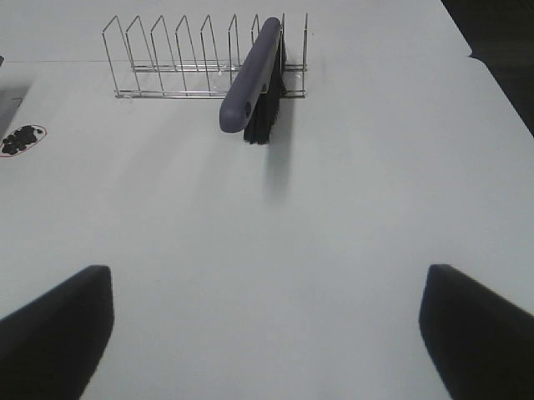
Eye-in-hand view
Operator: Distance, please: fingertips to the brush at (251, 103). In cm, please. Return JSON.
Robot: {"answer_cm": 32.9}
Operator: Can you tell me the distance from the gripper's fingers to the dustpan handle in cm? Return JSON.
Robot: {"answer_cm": 36.6}
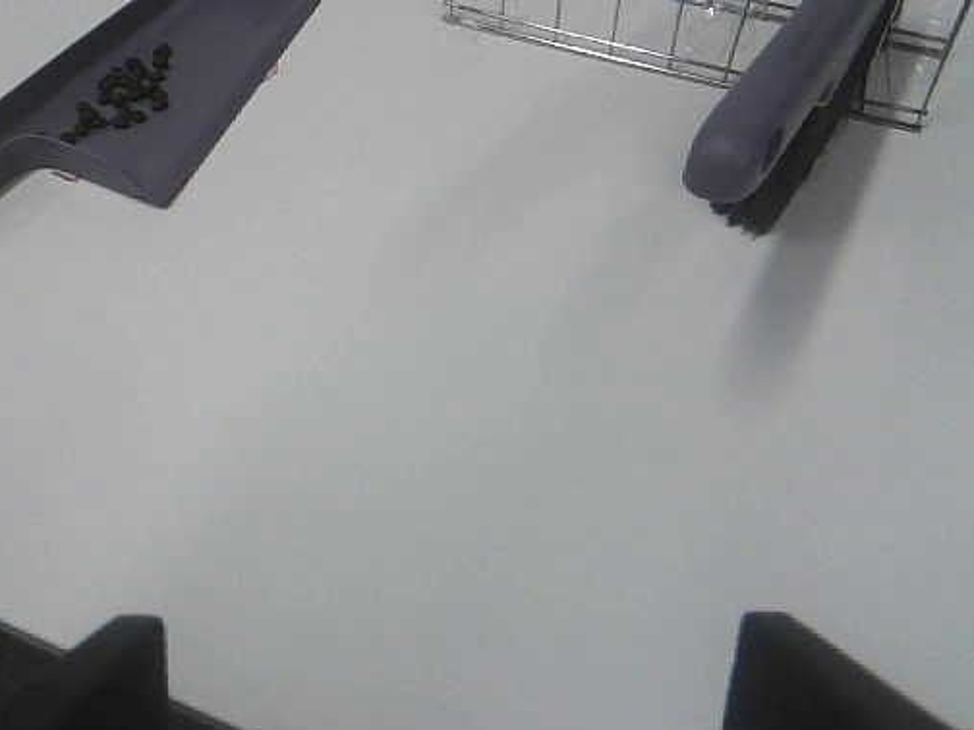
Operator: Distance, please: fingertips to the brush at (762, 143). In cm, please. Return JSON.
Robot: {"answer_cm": 28.6}
